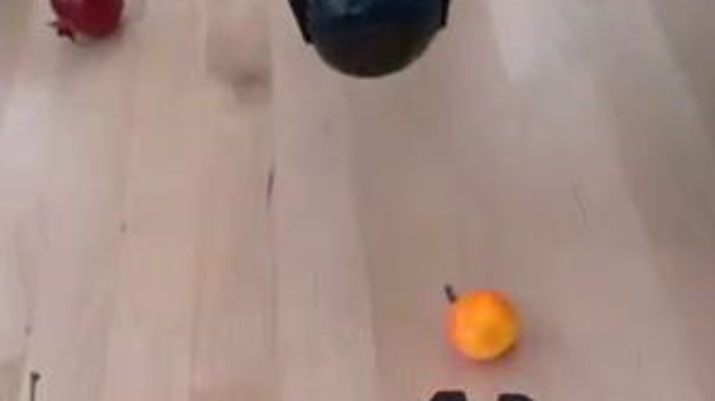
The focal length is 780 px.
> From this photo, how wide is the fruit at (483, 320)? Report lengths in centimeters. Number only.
3.1
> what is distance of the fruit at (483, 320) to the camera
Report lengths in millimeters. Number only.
344
